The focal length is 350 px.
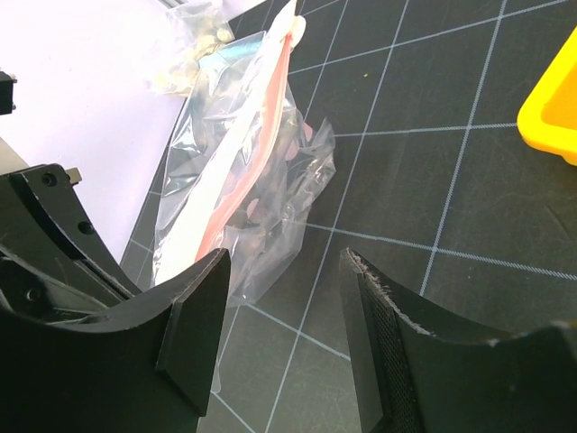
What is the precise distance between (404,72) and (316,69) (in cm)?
14.7

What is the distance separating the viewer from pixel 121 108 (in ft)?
2.465

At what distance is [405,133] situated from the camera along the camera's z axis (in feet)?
1.110

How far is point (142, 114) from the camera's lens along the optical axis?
781 mm

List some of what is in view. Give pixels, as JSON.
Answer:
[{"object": "pink-red zipper", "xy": [270, 115]}]

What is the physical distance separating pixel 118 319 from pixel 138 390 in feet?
0.047

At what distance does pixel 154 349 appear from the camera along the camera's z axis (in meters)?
0.074

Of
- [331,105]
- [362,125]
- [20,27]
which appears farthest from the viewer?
[20,27]

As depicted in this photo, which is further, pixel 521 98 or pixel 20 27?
pixel 20 27

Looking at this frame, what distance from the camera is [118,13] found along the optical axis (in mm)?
724

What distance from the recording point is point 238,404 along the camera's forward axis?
373mm

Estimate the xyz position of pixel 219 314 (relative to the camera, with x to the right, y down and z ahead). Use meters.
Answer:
(-0.025, 0.034, 0.123)

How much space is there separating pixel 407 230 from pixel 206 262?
0.730ft

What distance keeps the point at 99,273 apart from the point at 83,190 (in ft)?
2.097

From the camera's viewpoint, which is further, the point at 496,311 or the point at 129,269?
the point at 129,269

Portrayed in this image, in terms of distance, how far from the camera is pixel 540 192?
0.792ft

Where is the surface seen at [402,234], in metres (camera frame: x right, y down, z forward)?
(0.098, 0.016, 0.305)

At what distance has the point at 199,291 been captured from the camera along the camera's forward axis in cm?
10.1
